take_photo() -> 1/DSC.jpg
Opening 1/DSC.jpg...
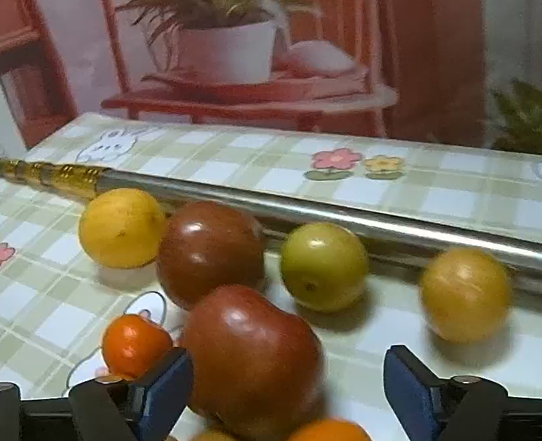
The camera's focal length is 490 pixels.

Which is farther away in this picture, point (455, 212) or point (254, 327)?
point (455, 212)

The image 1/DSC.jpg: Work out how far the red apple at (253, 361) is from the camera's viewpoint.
~7.4 inches

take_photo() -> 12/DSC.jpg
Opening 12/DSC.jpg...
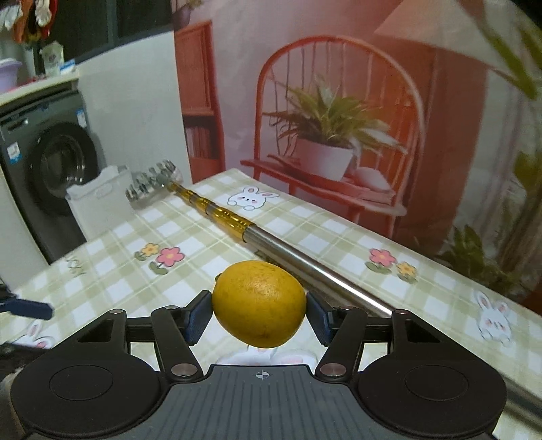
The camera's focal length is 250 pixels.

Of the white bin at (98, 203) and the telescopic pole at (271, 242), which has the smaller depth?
the telescopic pole

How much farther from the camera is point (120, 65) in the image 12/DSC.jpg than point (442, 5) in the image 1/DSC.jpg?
17.9 inches

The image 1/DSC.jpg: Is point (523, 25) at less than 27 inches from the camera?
yes

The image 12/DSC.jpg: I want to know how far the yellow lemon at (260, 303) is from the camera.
~4.8 inches

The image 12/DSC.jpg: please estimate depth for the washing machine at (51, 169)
~38.0 inches

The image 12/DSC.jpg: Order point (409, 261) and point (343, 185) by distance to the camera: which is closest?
point (409, 261)

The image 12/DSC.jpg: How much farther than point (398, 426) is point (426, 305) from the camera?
~8.9 inches

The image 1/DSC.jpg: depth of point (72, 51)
~29.0 inches

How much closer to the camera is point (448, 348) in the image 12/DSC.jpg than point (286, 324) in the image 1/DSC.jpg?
5.6 inches

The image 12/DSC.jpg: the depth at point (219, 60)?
~22.4 inches

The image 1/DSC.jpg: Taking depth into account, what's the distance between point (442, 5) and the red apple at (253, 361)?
~18.7 inches

